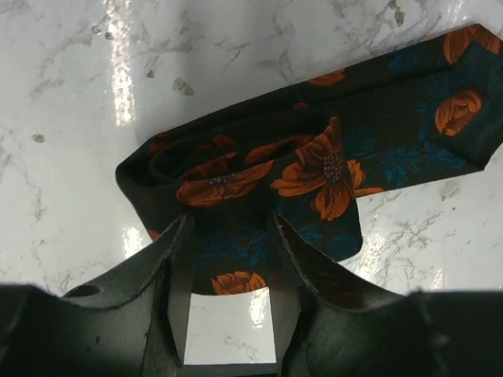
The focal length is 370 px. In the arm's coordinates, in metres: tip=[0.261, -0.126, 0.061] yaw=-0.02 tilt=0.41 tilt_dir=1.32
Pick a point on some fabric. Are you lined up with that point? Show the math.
Fabric: pixel (420, 114)
Going straight down, the gripper lands at: (230, 219)
Error right in the picture: about 0.092 m
Error up in the picture: about 0.028 m
Picture right, in the arm's axes = (cos(yaw), sin(yaw)) = (cos(-0.02), sin(-0.02)) = (1.000, -0.020)
Picture up, in the arm's axes = (-sin(yaw), cos(yaw)) = (0.020, 1.000)
Move = error right * picture right + error up * picture up = 0.092 * (1.000, -0.020) + 0.028 * (0.020, 1.000) = (0.093, 0.026) m
New position = tip + move = (0.261, -0.126) + (0.093, 0.026) = (0.354, -0.100) m
Distance to move = sqrt(0.093^2 + 0.026^2) = 0.097 m
Lined up (within 0.02 m)? 0.097 >= 0.02, so no
